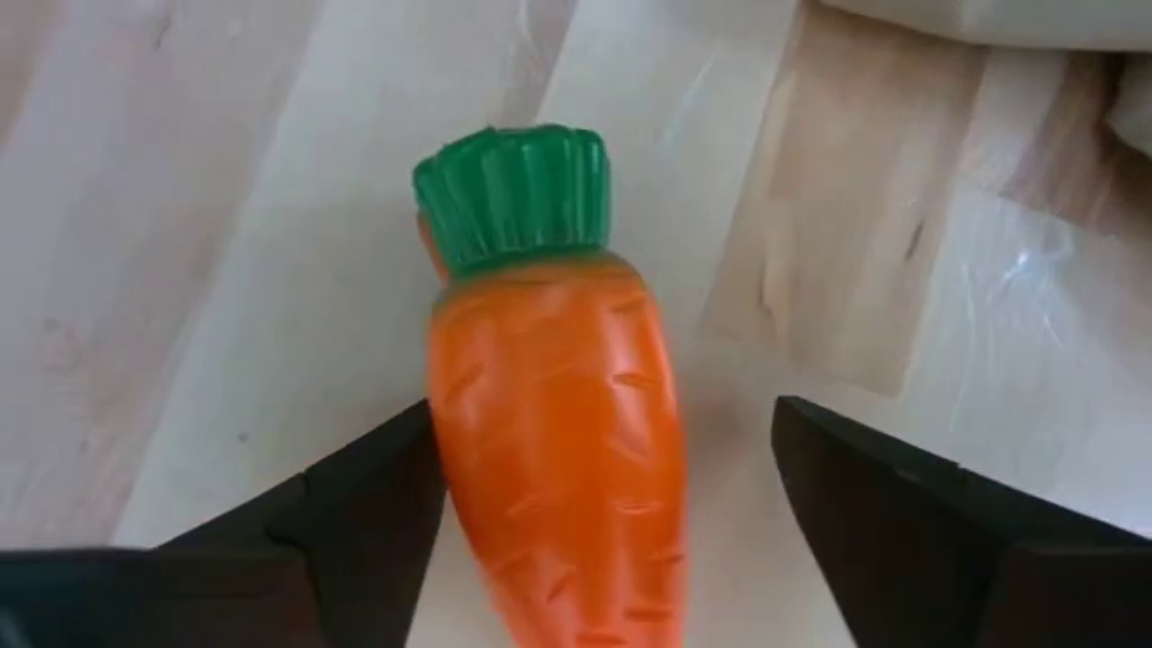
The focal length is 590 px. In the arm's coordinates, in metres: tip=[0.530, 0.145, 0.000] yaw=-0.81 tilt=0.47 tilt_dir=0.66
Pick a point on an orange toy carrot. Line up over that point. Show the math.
Orange toy carrot: at (549, 432)
Where the gripper would land: (630, 423)
Offset right in the picture ≈ -0.016 m
Offset up in the picture ≈ 0.001 m
Picture right, in the arm's axes = (cos(yaw), sin(yaw)) = (cos(-0.81), sin(-0.81)) = (0.689, -0.724)
Picture up, in the arm's axes = (-sin(yaw), cos(yaw)) = (0.724, 0.689)
Move = offset right × picture right + offset up × picture up = -0.016 × (0.689, -0.724) + 0.001 × (0.724, 0.689) = (-0.010, 0.012) m
Goal = tip + move = (0.530, 0.145) + (-0.010, 0.012) = (0.520, 0.157) m
Length of the move = √((-0.010)² + 0.012²) = 0.016 m
Already lined up (within 0.02 m)? 0.016 < 0.02, so yes
